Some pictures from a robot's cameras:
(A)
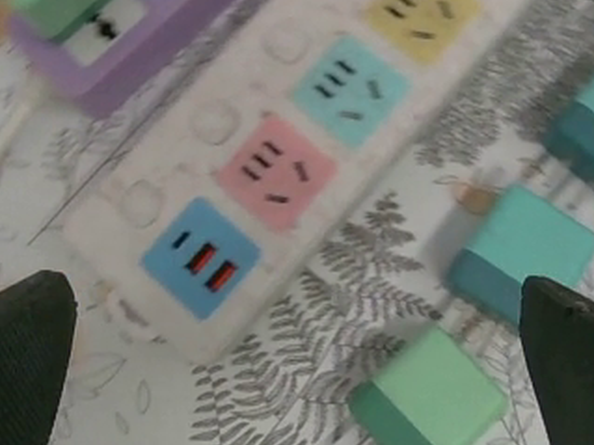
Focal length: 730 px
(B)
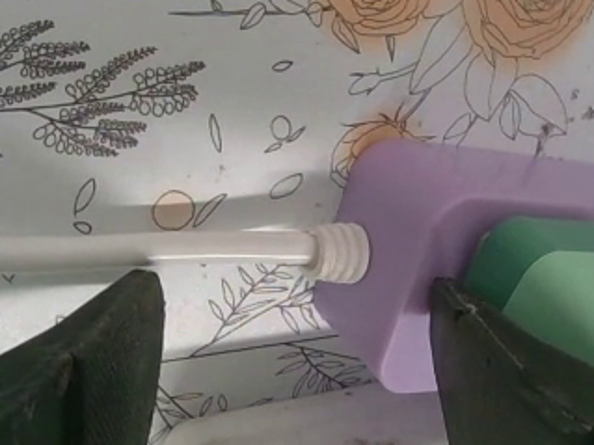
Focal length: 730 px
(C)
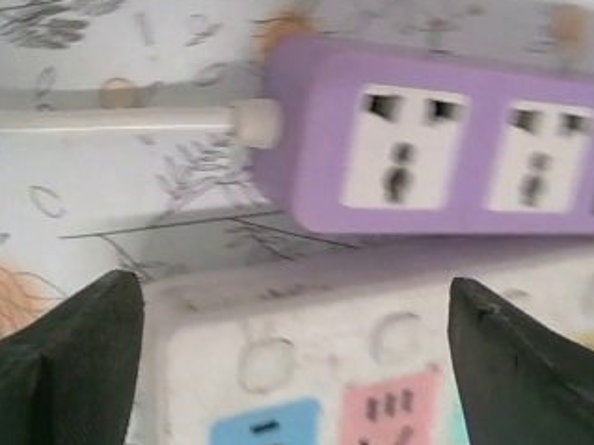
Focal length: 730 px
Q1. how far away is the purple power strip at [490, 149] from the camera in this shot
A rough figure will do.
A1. 8 inches

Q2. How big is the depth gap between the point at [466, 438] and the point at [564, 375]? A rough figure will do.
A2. 6 inches

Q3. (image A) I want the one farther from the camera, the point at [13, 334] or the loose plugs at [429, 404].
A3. the loose plugs at [429, 404]

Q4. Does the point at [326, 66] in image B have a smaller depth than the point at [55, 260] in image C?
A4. yep

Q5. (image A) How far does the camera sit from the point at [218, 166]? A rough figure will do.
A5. 11 inches

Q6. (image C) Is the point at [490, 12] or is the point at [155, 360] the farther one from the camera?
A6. the point at [490, 12]

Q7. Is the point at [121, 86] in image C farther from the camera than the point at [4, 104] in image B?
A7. yep

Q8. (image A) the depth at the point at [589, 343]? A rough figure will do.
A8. 4 inches

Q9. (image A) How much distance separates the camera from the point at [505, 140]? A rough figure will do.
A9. 12 inches

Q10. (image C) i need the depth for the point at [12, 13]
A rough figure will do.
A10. 7 inches

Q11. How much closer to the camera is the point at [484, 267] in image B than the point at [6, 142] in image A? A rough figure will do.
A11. 6 inches

